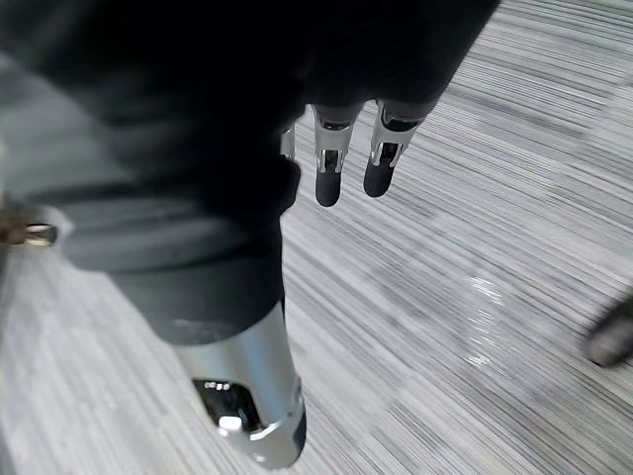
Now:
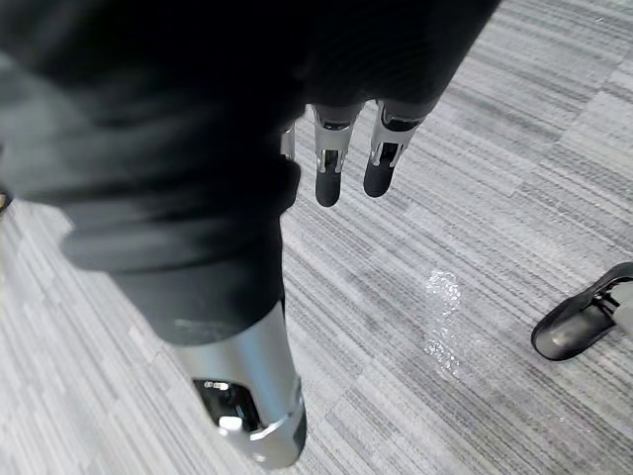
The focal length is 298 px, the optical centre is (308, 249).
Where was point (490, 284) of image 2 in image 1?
[528, 290]
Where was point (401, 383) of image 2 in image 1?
[446, 398]
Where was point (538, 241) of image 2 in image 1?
[576, 242]
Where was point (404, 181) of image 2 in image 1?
[427, 193]
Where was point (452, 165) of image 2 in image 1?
[475, 173]
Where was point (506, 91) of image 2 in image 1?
[523, 93]
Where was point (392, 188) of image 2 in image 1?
[415, 201]
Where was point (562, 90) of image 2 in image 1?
[581, 86]
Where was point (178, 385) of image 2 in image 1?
hidden
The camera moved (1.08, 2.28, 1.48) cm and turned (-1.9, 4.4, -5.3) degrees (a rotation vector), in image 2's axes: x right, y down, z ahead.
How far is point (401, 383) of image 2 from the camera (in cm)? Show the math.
Same point in image 1: (446, 398)
Lens distortion: small
With the camera's turn undone = (446, 398) rotated by (1.9, -4.4, 5.3) degrees = (404, 392)
Parallax in y = 392 - 383 = 9 px, too small to triangulate
Estimated depth ≈ 55.2 cm
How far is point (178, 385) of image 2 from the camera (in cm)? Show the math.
Same point in image 1: hidden, so can't triangulate
Estimated depth ≈ 77.5 cm
